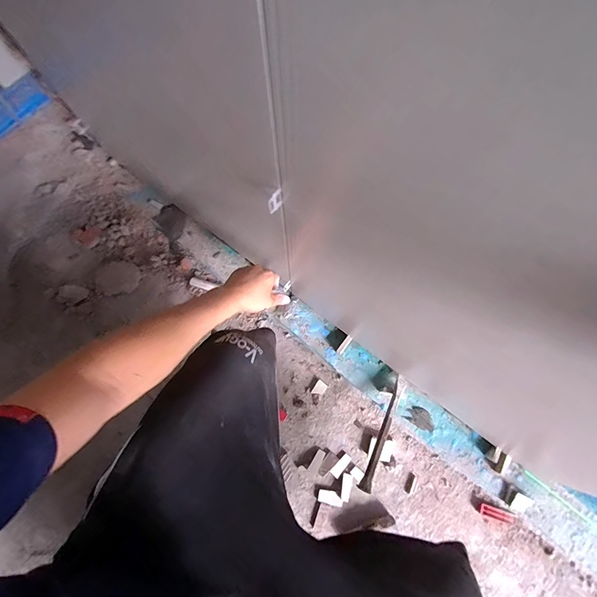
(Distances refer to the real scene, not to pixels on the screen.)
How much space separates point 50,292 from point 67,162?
0.339 meters

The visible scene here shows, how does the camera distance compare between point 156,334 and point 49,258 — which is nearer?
point 156,334

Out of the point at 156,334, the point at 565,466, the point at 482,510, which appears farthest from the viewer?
the point at 482,510

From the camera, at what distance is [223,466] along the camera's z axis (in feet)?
1.505

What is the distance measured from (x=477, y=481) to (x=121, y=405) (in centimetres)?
69.8

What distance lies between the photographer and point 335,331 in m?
0.777

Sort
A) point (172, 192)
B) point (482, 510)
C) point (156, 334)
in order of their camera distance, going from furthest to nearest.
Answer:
1. point (172, 192)
2. point (482, 510)
3. point (156, 334)

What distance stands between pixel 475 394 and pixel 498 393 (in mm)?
42

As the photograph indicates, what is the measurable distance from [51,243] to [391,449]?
942 millimetres

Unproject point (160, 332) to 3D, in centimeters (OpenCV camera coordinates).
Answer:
(-17.9, 4.4, 44.7)

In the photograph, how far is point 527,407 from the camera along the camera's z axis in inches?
26.07

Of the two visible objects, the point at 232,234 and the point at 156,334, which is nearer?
the point at 156,334

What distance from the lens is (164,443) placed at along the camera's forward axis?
1.500 ft

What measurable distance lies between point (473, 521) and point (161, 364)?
0.703 meters

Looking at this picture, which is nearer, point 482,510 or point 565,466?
point 565,466

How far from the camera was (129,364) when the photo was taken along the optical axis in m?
0.403

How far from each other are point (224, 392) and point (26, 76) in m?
0.994

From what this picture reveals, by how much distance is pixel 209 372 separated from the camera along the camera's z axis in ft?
1.650

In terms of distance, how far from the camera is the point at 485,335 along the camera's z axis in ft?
2.304

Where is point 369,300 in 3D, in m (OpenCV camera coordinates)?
(0.155, 0.005, 0.757)

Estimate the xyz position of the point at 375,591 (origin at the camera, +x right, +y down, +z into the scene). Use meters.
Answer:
(0.102, 0.387, 0.456)

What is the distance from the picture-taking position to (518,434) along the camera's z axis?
0.673 metres

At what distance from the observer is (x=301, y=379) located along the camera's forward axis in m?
0.778
